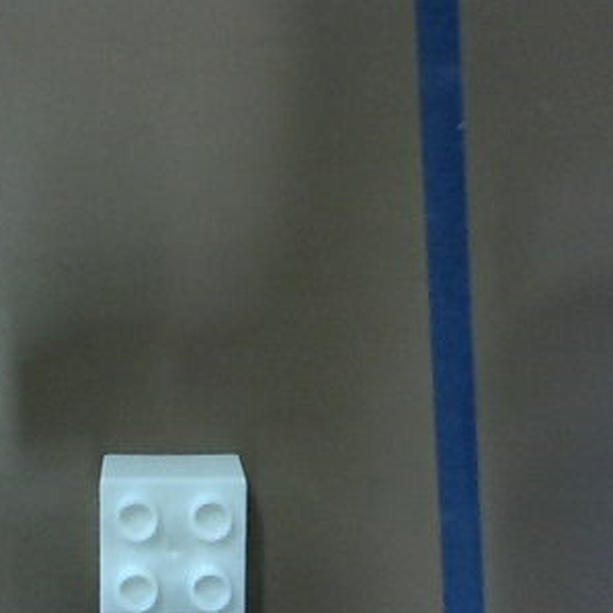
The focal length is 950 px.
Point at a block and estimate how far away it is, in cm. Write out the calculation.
Position in the image: (173, 509)
Edges: (101, 538), (244, 538)
Size in pixels = 244 − 101 = 143 px
Real size ≈ 3.1 cm
Depth = focal length × real size ÷ size in pixels = 950 × 3.1 ÷ 143 = 20.6 cm
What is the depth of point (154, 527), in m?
0.204
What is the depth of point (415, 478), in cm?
22.5
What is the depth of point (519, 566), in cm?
22.9
